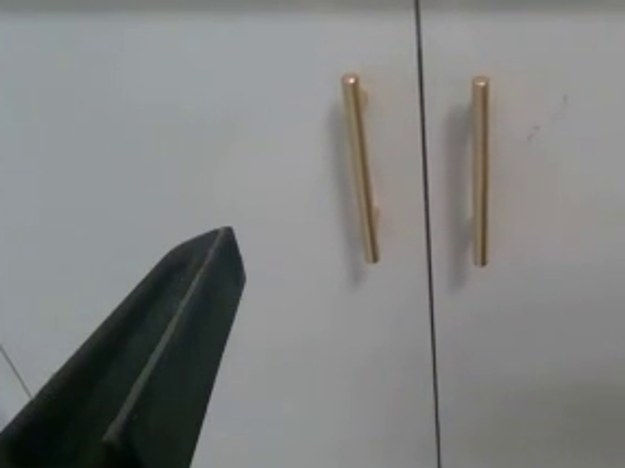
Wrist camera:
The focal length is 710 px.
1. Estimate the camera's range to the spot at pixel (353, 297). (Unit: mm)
544
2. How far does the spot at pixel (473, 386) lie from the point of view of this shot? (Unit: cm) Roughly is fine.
59
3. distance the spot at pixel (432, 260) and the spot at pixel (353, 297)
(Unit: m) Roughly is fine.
0.07
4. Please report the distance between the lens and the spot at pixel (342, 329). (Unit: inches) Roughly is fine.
22
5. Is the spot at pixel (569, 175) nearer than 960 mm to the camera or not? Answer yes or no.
yes
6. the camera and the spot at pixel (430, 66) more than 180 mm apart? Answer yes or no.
yes
